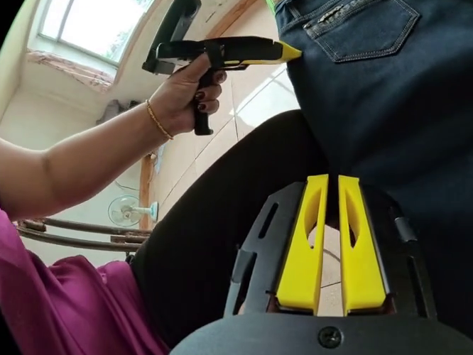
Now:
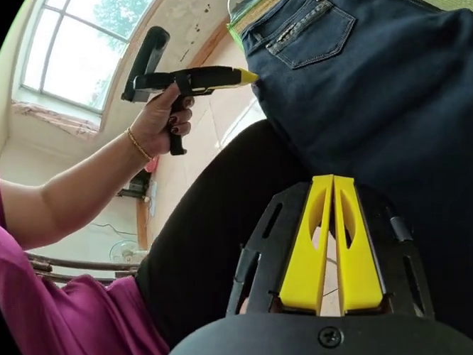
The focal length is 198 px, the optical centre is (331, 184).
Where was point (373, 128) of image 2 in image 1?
[427, 160]
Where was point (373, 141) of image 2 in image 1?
[425, 177]
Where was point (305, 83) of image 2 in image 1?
[350, 81]
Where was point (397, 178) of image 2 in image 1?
[443, 228]
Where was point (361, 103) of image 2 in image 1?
[417, 124]
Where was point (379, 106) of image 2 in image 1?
[439, 134]
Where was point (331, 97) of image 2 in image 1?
[381, 108]
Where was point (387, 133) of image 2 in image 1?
[442, 172]
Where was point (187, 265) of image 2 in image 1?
[190, 273]
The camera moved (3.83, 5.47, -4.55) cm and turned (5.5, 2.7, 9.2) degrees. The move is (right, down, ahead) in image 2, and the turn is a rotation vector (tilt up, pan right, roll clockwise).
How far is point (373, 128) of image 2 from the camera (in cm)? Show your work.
Match in image 1: (427, 160)
Lens distortion: too large to triangulate
Estimated depth ≈ 26.5 cm
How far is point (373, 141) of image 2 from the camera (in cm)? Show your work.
Match in image 1: (425, 177)
Lens distortion: too large to triangulate
Estimated depth ≈ 26.2 cm
